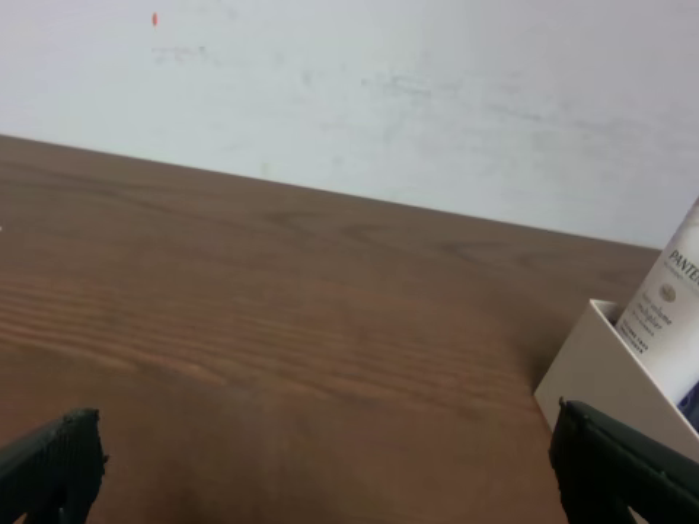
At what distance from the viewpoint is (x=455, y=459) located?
301 millimetres

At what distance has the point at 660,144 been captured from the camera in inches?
23.34

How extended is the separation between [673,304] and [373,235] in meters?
0.315

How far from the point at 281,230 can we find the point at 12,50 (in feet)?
1.225

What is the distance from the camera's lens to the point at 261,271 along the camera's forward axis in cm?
43.2

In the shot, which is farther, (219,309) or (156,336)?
(219,309)

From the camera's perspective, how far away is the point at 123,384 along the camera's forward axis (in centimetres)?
29.1

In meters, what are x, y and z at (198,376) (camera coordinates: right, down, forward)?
(-0.101, 0.077, 0.311)

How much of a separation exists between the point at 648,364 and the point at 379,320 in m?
0.194

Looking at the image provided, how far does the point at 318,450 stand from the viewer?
11.17 inches

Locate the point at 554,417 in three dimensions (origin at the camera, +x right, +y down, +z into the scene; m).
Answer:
(0.142, 0.108, 0.337)

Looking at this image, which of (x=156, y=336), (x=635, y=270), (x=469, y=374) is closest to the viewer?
(x=156, y=336)

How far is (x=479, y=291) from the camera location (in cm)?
48.3

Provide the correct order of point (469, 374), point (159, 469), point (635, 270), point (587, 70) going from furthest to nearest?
point (635, 270) → point (587, 70) → point (469, 374) → point (159, 469)

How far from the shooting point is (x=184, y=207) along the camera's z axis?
0.502 meters

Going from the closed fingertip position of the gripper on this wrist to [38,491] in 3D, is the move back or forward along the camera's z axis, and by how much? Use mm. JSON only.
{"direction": "back", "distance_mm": 24}

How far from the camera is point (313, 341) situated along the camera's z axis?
0.366 meters

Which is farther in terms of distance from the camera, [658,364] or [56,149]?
[56,149]

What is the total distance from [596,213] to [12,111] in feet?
2.461

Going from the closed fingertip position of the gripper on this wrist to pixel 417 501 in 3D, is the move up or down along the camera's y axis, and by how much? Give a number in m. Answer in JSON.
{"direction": "down", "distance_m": 0.103}

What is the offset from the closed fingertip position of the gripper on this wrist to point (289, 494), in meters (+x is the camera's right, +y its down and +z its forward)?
(-0.026, 0.093, 0.161)

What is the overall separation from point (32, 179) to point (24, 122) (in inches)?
5.00

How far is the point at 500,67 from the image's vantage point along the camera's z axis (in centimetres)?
53.9

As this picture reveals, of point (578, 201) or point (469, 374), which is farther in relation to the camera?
point (578, 201)

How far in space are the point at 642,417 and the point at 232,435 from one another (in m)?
0.228

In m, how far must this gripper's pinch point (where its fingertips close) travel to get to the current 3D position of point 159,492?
0.193

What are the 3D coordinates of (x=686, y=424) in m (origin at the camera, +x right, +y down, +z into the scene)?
(0.160, 0.077, 0.233)
